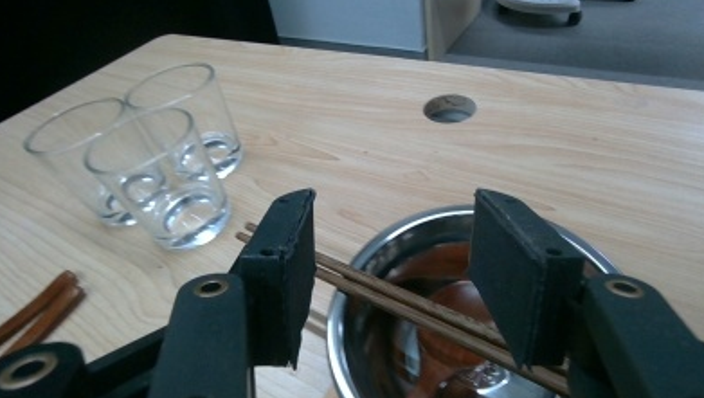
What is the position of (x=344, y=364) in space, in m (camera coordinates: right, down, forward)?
(-0.003, 0.071, 0.167)

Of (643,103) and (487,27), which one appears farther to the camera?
(487,27)

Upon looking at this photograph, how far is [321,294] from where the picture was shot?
9.92 inches

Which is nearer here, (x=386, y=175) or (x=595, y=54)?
(x=386, y=175)

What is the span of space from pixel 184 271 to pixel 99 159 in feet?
0.315

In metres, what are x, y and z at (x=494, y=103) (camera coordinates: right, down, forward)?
(0.135, -0.090, 0.366)

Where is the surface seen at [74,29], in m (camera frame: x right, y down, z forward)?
(-0.782, -0.478, 1.107)

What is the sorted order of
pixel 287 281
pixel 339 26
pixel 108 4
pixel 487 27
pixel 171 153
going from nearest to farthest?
pixel 287 281 < pixel 171 153 < pixel 108 4 < pixel 339 26 < pixel 487 27

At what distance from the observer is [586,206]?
264 mm

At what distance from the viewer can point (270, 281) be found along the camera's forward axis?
71mm

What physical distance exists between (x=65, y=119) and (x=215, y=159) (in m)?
0.118

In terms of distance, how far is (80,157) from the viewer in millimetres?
279

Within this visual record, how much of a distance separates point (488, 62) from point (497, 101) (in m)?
1.336

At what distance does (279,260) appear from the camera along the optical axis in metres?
0.071

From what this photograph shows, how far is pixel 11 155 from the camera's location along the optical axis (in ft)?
1.499

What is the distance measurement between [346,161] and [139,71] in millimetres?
413

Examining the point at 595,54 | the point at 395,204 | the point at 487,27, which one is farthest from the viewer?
the point at 487,27

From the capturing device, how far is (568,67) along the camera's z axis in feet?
4.679

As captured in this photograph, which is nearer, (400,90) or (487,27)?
(400,90)

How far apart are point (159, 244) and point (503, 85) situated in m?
0.344

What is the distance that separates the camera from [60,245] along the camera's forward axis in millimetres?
331

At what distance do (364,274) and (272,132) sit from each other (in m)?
0.258

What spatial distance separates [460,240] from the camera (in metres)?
0.219
